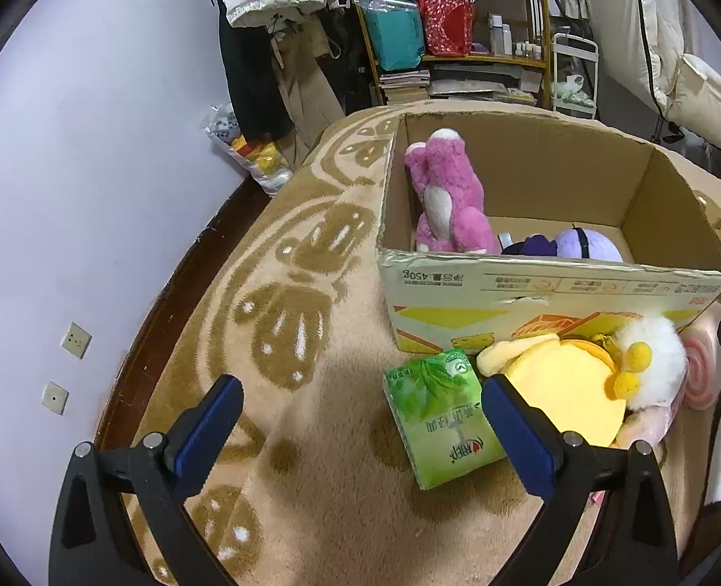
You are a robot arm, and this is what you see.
**Question:** Tell me the depth offset from pixel (359, 150) to pixel (269, 136).
[1] 52.1 centimeters
[2] 33.8 centimeters
**Answer:** 1

**Question:** Report the depth value at pixel (222, 513).
[1] 15.9 centimeters
[2] 5.3 centimeters
[3] 7.6 centimeters
[4] 11.0 centimeters
**Answer:** 1

**Question:** Is pixel (216, 313) at a shallower depth than pixel (416, 150)?
[1] Yes
[2] No
**Answer:** 2

**Question:** Which lies at the greater depth: pixel (306, 199) or pixel (201, 153)?
[1] pixel (201, 153)
[2] pixel (306, 199)
**Answer:** 1

**Question:** how far pixel (416, 150) from pixel (201, 153)
[1] 159.5 centimeters
[2] 69.7 centimeters
[3] 105.4 centimeters
**Answer:** 3

